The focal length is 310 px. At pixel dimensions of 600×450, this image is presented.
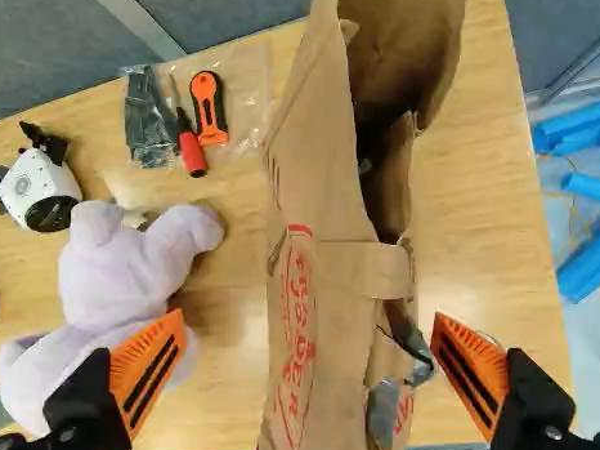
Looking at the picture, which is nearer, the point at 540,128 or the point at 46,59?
the point at 46,59

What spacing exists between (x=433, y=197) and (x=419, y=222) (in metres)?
0.04

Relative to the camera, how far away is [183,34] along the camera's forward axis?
49.8cm

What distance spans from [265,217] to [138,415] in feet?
1.11

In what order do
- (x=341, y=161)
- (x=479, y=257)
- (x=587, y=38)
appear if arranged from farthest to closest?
(x=587, y=38), (x=479, y=257), (x=341, y=161)

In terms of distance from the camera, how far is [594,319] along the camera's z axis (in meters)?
0.93

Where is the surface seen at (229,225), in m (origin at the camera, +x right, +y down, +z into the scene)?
(-0.103, 0.002, 0.462)

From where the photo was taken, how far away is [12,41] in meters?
0.47

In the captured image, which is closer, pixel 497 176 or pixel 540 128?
pixel 497 176

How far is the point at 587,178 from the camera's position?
0.81 m

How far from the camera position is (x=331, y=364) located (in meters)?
0.12

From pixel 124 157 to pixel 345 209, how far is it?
0.50 metres

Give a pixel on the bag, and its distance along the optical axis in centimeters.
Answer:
(326,306), 13.1 centimeters

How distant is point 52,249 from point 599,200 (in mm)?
1277

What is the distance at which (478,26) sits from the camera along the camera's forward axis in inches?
16.08

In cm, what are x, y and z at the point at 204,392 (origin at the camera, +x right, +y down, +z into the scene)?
(-14.5, 25.4, 45.1)

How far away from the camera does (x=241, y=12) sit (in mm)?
474

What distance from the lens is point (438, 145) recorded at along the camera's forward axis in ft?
1.33
